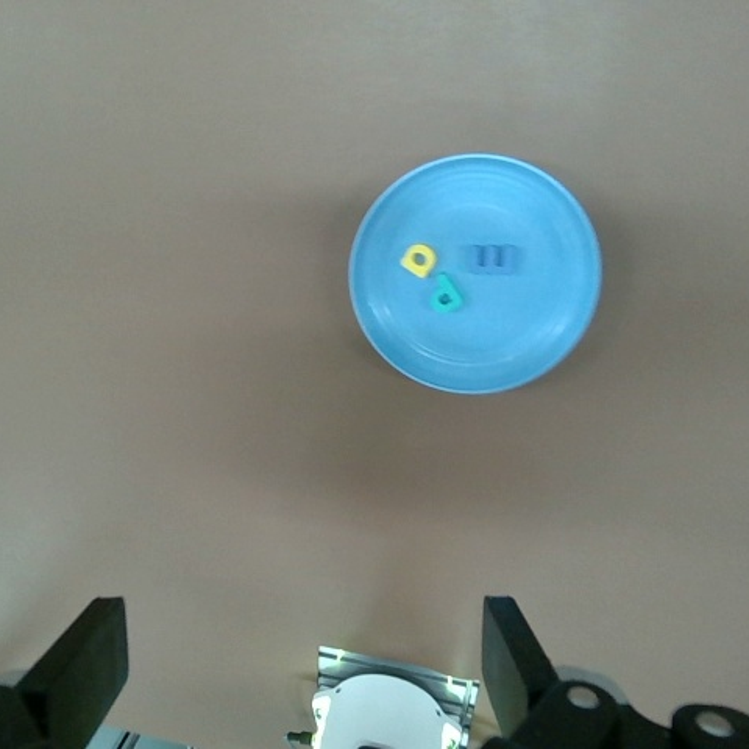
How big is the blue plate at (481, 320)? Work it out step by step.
True span: about 19.6 cm
Edge pixels: (350, 273), (599, 273)
Apparent span = 599 - 350 = 249 px
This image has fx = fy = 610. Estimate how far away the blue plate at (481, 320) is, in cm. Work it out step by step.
Depth = focal length * true span / apparent span = 610 * 19.6 / 249 = 48.0 cm
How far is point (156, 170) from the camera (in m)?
0.527
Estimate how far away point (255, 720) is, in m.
0.815
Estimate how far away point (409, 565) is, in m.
0.648
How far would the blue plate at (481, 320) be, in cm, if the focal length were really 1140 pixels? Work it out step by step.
Depth = focal length * true span / apparent span = 1140 * 19.6 / 249 = 89.7 cm
